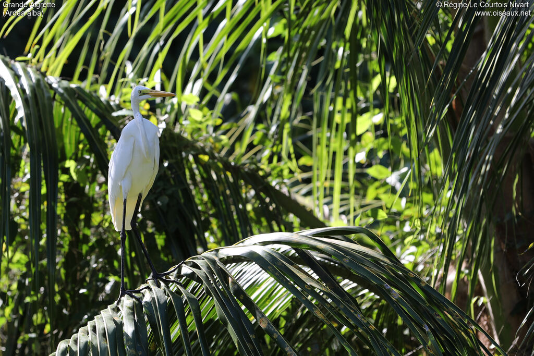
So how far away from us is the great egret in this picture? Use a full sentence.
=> Looking through the camera, the great egret is about 2.92 m away.
